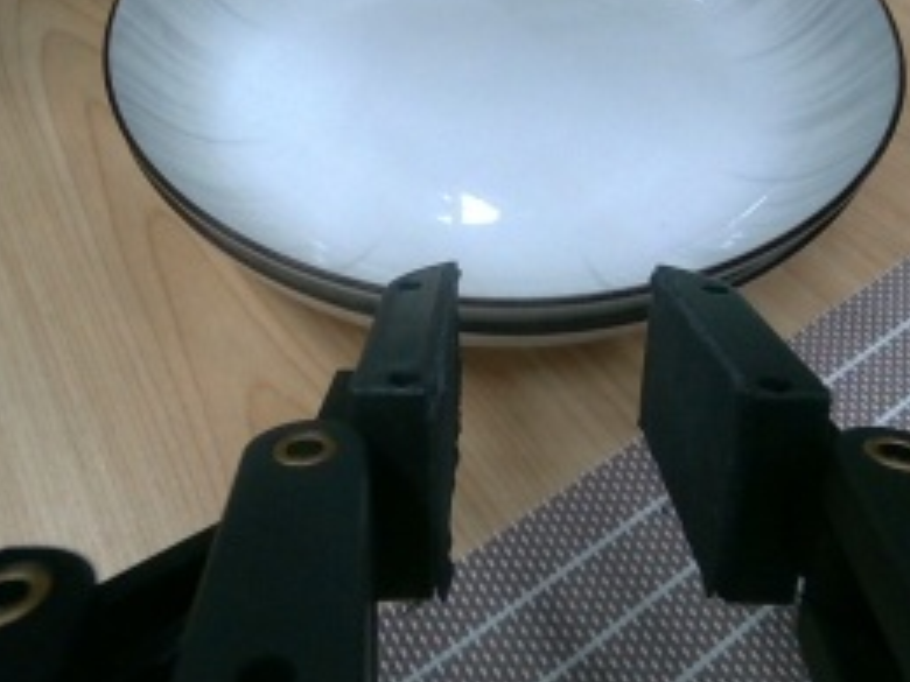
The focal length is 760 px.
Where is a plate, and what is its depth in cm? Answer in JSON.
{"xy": [544, 78], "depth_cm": 20.1}
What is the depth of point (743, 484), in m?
0.074
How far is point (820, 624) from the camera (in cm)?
7.0
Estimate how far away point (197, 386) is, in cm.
15.9
